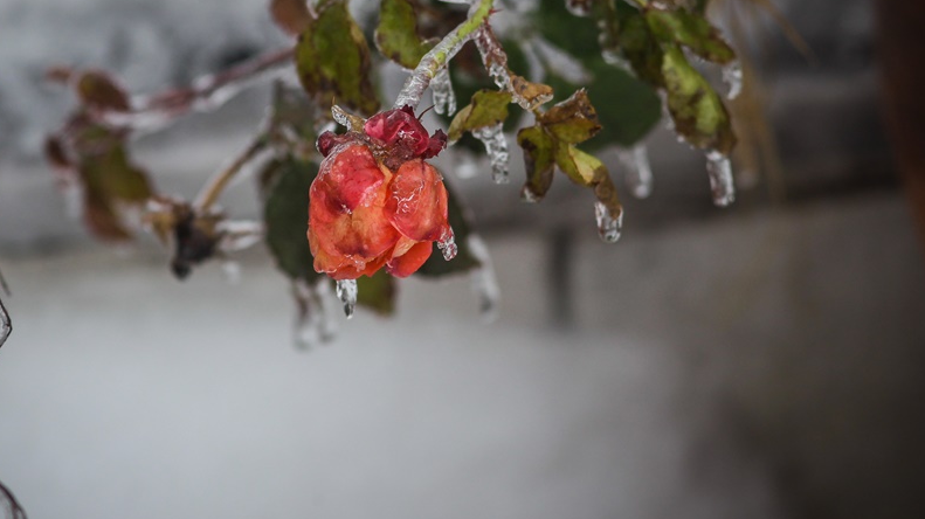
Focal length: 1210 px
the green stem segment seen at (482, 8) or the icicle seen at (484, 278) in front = green stem segment
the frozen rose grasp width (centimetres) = 3.8
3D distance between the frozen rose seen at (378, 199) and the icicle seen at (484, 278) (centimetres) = 15.7
